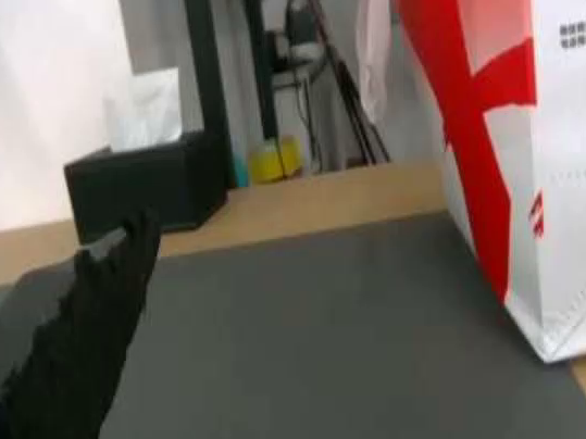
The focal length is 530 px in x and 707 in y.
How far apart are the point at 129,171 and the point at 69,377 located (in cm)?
73.0

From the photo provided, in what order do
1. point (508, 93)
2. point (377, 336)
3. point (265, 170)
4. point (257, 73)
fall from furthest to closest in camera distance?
1. point (257, 73)
2. point (265, 170)
3. point (377, 336)
4. point (508, 93)

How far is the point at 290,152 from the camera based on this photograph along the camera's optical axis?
1216 mm

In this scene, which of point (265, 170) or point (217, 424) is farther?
point (265, 170)

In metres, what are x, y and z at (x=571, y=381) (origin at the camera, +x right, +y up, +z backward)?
(0.187, -0.082, -0.336)

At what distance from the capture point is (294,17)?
2703mm

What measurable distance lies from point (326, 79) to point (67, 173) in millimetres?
2245

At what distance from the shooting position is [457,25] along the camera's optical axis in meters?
0.352

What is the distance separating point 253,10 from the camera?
151.4 cm

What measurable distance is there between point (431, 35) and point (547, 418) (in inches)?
8.37

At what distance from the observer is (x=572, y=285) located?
1.086 ft

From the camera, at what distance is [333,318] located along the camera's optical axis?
18.64 inches

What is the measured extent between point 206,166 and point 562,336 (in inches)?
23.35

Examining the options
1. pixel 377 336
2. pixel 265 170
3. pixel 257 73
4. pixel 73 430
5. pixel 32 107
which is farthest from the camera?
pixel 257 73

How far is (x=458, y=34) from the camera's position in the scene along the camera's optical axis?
1.154 ft

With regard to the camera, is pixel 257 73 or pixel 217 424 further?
pixel 257 73

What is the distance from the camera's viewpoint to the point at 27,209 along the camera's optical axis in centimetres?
103.0

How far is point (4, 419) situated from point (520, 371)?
1.144ft

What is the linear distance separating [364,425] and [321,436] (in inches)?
1.16

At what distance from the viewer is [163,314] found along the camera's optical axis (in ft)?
1.838

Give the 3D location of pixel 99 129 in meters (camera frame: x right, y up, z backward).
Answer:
(-0.344, 0.120, -0.978)

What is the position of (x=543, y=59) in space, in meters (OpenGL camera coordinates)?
(0.154, 0.074, -0.312)

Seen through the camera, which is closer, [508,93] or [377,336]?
[508,93]
